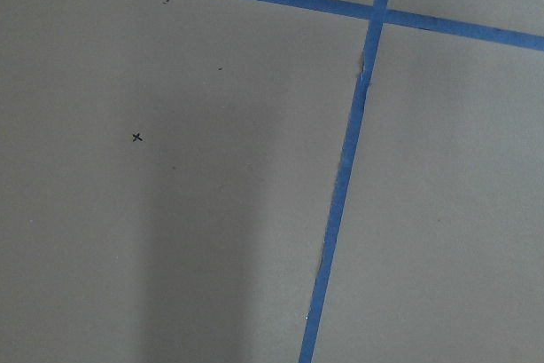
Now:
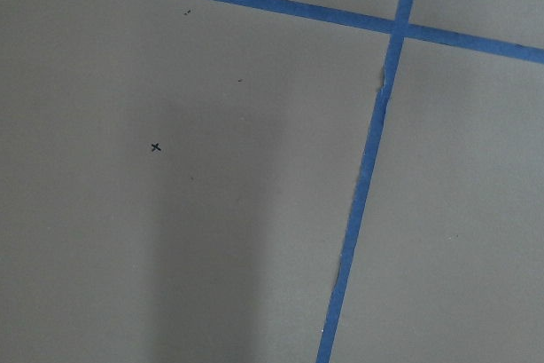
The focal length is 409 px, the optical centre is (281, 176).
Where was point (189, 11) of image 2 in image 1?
[168, 0]
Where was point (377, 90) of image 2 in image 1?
[357, 76]
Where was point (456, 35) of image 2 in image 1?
[435, 20]
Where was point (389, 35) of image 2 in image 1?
[367, 21]
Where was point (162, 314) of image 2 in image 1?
[147, 304]
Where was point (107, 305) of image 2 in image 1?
[93, 296]
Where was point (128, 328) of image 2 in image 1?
[113, 319]
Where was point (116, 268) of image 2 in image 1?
[101, 259]
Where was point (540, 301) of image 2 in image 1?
[523, 285]
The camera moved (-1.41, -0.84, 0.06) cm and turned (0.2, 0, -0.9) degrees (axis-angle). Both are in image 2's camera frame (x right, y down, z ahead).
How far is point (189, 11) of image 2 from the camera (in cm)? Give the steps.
Same point in image 1: (168, 0)
Lens distortion: small
Without the rotation = (168, 0) rotated by (-0.2, 0, 0.9) degrees = (171, 0)
Disparity in x = 171 - 189 = -18 px
Pixels from centre = 171 - 281 = -110 px
Depth = (focal length * move right - pixels from centre * move ahead) / disparity = (409 * (-1.41) - (-110) * 0.06) / (-18) = (-576.69 - (-6.6)) / (-18) = -570.09 / (-18) = 31.7 cm
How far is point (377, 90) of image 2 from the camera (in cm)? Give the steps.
Same point in image 1: (357, 76)
Lens distortion: small
Without the rotation = (357, 76) rotated by (-0.2, 0, 0.9) degrees = (358, 79)
Disparity in x = 358 - 377 = -19 px
Pixels from centre = 358 - 281 = 77 px
Depth = (focal length * move right - pixels from centre * move ahead) / disparity = (409 * (-1.41) - 77 * 0.06) / (-19) = (-576.69 - 4.62) / (-19) = -581.31 / (-19) = 30.6 cm
